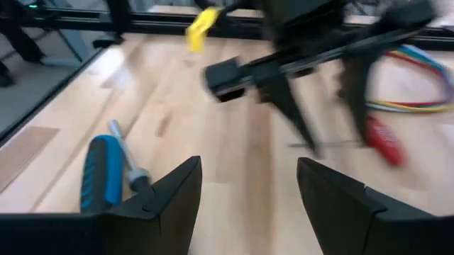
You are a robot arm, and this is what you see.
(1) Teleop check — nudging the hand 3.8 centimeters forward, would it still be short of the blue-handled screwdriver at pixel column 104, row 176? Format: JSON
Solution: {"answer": true}
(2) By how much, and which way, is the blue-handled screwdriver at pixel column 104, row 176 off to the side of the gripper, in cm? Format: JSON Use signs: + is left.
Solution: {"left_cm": 12.2}
